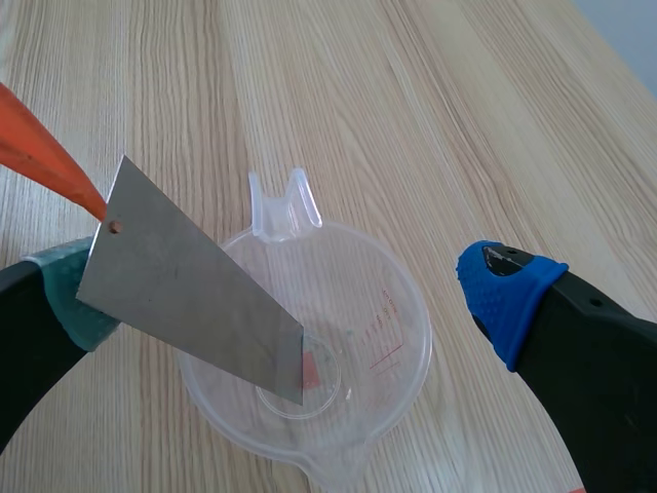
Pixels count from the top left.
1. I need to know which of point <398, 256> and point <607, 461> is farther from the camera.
point <398, 256>
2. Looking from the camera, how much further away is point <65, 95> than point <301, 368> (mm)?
80 mm
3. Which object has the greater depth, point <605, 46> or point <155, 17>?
point <605, 46>
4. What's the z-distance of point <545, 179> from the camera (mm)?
327 mm
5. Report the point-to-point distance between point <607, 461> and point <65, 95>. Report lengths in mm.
382 mm
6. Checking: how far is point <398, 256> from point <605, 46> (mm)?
369 mm
